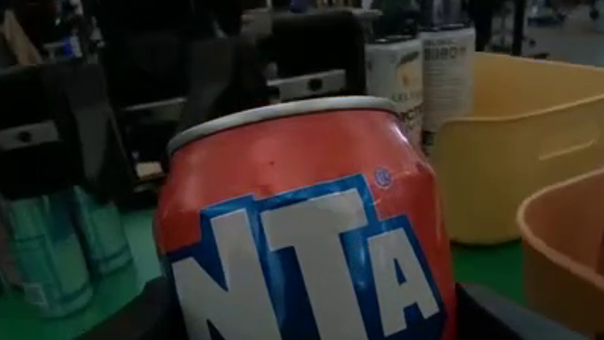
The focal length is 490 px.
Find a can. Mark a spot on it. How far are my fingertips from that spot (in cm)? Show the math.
Where the fingertips would meet: pixel (308, 302), depth ≈ 10.9 cm
Can: pixel (304, 248), depth ≈ 8.1 cm
Ahead = object depth − fingertip depth = 8.1 − 10.9 = -2.8 cm
Right of the fingertips ≈ -0.3 cm
Down from the fingertips ≈ -1.4 cm
Straight-line distance = √(ahead² + right² + down²) = √((-2.8)² + (-0.3)² + (-1.4)²) = 3.1 cm
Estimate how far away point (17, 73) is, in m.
0.223
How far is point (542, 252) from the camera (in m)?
0.196
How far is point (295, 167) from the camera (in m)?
0.085
